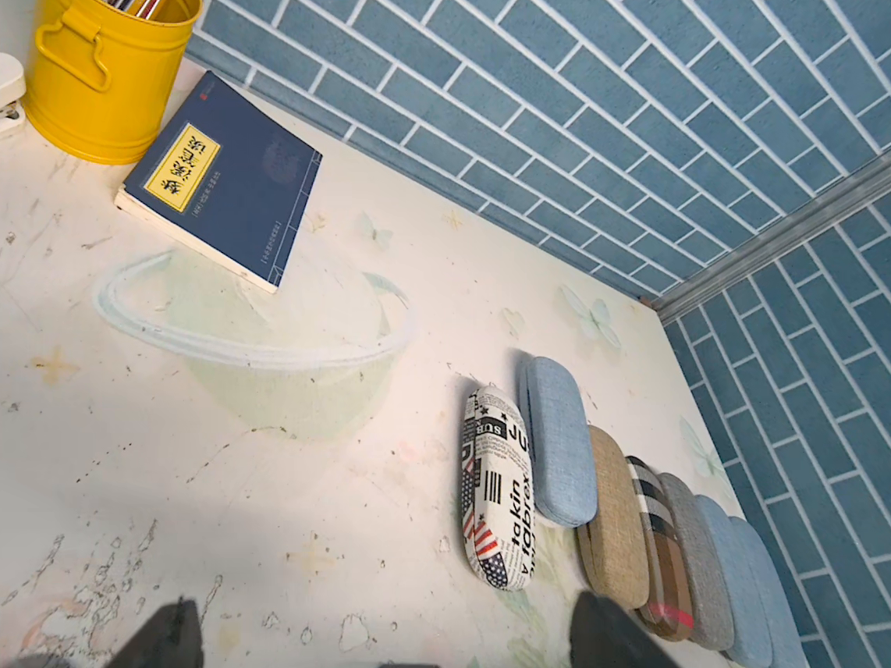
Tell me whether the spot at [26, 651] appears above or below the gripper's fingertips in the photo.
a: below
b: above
a: below
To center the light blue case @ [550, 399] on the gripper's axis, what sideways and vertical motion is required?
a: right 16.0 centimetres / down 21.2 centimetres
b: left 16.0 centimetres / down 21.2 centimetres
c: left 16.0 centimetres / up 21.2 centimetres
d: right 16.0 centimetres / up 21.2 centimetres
a: right 16.0 centimetres / down 21.2 centimetres
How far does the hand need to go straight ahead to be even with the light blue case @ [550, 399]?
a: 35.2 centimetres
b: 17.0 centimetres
a: 35.2 centimetres
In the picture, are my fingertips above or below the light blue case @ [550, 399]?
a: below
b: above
a: below
